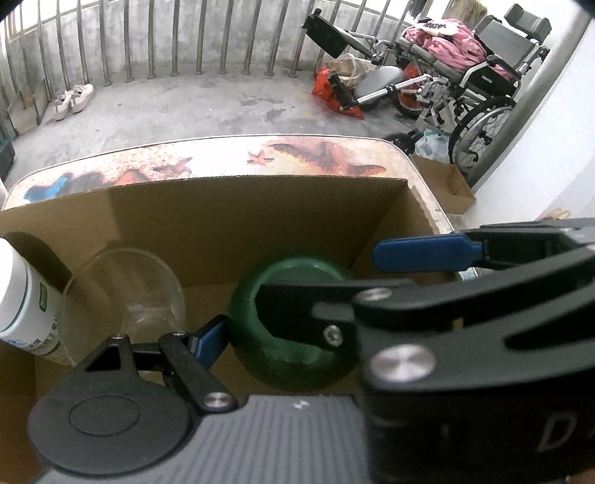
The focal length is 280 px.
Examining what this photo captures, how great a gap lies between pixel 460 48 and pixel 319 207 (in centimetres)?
120.4

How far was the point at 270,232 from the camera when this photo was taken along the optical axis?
0.614ft

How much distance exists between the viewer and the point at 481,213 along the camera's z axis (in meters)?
1.06

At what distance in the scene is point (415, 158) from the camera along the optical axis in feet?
3.55

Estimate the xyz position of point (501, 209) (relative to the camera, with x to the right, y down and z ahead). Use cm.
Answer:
(85.1, -19.0, 94.2)

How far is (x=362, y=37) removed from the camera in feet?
3.22

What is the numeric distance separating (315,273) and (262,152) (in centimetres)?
24.5

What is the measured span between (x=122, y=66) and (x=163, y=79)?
32.6 cm

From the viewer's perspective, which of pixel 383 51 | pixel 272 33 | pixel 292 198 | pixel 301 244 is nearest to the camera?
pixel 292 198

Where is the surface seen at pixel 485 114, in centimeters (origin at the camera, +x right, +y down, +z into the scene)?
(85.0, -64.2, 94.5)

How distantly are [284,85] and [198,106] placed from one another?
0.55 m

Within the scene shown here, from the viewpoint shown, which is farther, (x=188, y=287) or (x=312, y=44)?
(x=312, y=44)

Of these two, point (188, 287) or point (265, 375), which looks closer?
point (265, 375)

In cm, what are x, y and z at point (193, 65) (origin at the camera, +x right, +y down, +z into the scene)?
(-66.8, -118.6, 134.8)

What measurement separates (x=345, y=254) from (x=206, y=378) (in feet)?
0.59

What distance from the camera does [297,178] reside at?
6.05 inches

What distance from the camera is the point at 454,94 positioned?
0.88 metres

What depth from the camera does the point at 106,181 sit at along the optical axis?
259 mm

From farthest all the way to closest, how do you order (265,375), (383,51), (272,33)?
(272,33) > (383,51) > (265,375)

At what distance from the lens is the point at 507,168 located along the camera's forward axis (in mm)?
885

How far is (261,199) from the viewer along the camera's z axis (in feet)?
0.53

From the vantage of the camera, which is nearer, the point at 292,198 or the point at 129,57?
the point at 292,198

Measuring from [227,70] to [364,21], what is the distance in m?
0.94
